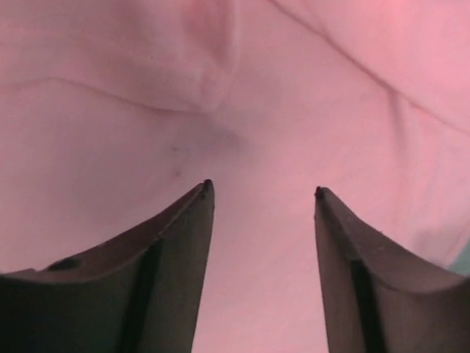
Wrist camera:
Measured at the fingertips, my distance to the pinched pink cloth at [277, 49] is 8.0 centimetres.
